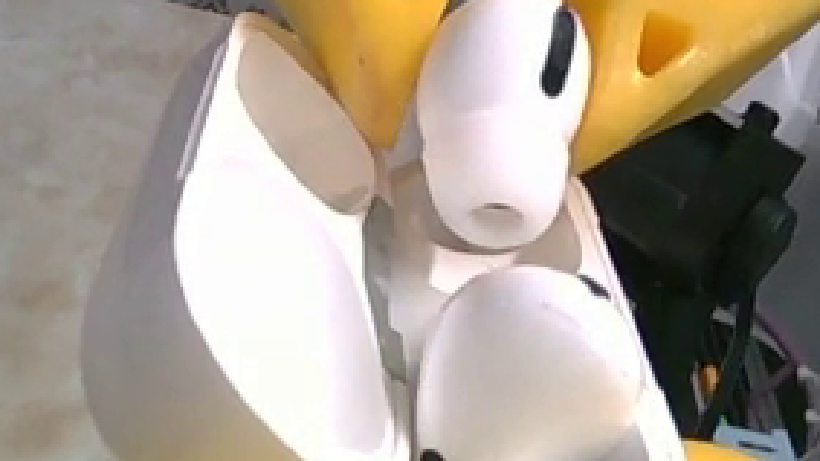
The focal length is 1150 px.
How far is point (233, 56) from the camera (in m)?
0.093
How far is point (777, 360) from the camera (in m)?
0.559
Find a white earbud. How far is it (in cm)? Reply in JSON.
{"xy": [499, 100], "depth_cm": 9.4}
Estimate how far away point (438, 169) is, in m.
0.093
